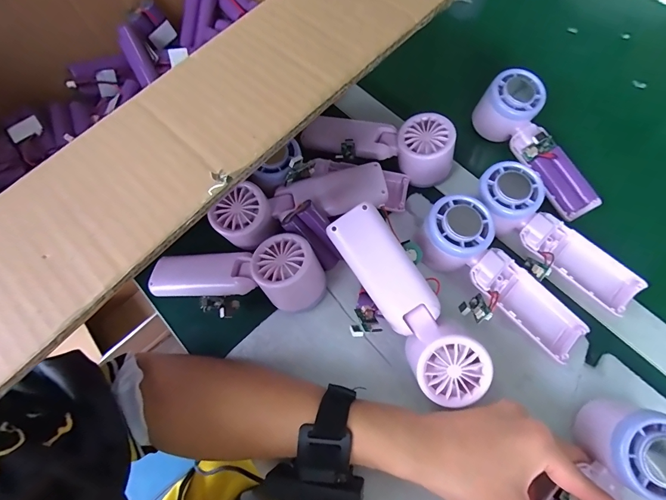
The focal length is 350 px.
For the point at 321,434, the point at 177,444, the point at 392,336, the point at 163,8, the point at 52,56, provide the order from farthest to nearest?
1. the point at 52,56
2. the point at 163,8
3. the point at 392,336
4. the point at 177,444
5. the point at 321,434

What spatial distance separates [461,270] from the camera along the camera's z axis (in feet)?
1.09

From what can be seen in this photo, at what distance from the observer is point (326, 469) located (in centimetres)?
23.9

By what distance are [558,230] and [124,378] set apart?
15.32 inches

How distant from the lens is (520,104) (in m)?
0.36

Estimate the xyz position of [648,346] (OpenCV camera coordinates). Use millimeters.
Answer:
(281, 86, 312)

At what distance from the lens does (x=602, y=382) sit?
0.29 m

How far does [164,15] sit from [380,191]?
1.081ft

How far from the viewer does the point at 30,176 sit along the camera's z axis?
0.21 m

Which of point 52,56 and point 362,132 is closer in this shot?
point 362,132

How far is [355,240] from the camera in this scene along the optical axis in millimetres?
270

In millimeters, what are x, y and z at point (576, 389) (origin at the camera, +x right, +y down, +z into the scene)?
(204, 117, 294)

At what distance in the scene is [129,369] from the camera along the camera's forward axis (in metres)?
0.26

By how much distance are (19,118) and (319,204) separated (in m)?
0.34

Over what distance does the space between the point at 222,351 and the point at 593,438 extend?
31.5 cm

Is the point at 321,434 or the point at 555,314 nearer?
the point at 321,434

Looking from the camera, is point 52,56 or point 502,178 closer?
point 502,178

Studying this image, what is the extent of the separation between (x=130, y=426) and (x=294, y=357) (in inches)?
5.16

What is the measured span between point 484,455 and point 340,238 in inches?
6.79

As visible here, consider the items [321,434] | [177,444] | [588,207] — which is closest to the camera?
[321,434]

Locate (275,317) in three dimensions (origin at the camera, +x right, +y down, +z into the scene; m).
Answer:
(-0.054, 0.063, 0.328)

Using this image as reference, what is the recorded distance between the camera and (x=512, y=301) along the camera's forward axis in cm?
31.4

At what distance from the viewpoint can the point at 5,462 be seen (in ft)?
0.56
